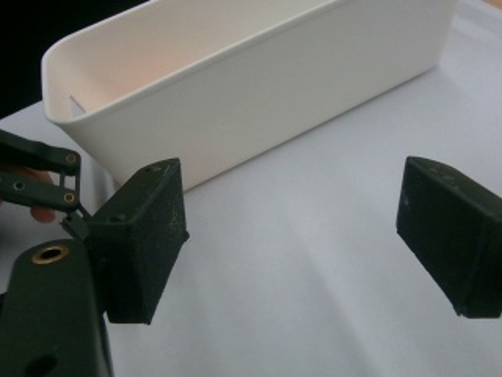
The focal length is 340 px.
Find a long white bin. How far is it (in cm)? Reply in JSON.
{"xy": [193, 80], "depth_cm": 18.7}
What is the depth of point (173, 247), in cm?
9.6
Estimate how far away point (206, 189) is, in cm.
25.3
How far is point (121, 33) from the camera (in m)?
0.241
